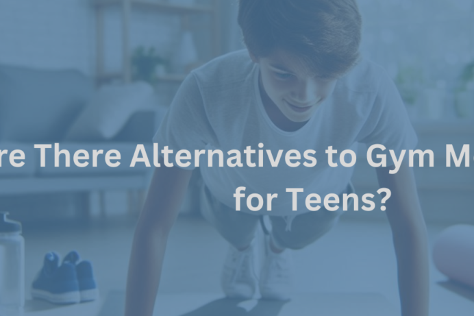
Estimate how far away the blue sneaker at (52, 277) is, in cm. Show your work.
Edge pixels: (53, 251), (53, 303)
Physical size across the view ≈ 14.5 cm
Apparent size = 303 - 251 = 52 px
Focal length ≈ 650 px
Depth = focal length × physical size / apparent size = 650 × 14.5 / 52 = 181.2 cm
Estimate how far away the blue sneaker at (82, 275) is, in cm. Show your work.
Edge pixels: (72, 250), (94, 300)
Physical size across the view ≈ 15.7 cm
Apparent size = √((94 - 72)² + (300 - 250)²) = 55 px
Depth = focal length × physical size / apparent size = 650 × 15.7 / 55 = 185.5 cm
